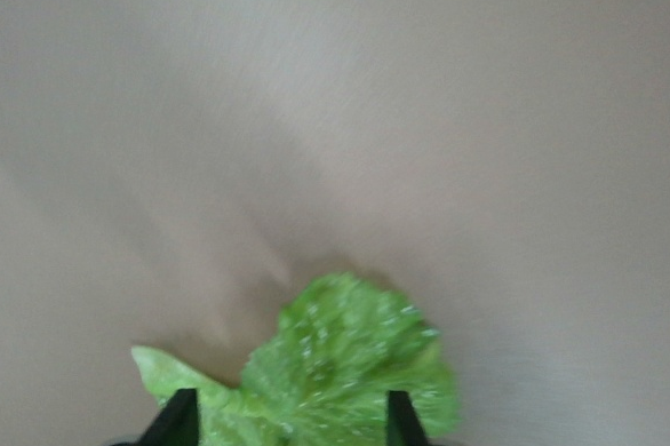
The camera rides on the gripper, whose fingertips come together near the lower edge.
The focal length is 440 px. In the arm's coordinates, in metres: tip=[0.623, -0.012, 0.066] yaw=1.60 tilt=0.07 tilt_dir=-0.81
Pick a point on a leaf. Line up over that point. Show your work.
Leaf: pixel (343, 397)
Going straight down, the gripper lands at: (305, 362)
Error right in the picture ≈ 0.019 m
Error up in the picture ≈ -0.019 m
Picture right, in the arm's axes = (cos(yaw), sin(yaw)) = (cos(1.60), sin(1.60)) = (-0.029, 1.000)
Picture up, in the arm's axes = (-sin(yaw), cos(yaw)) = (-1.000, -0.029)
Move = error right × picture right + error up × picture up = 0.019 × (-0.029, 1.000) + (-0.019) × (-1.000, -0.029) = (0.018, 0.020) m
New position = tip + move = (0.623, -0.012) + (0.018, 0.020) = (0.641, 0.008) m
Length of the move = √(0.018² + 0.020²) = 0.027 m
Lined up before the move (within 0.02 m)? 0.027 ≥ 0.02, so no
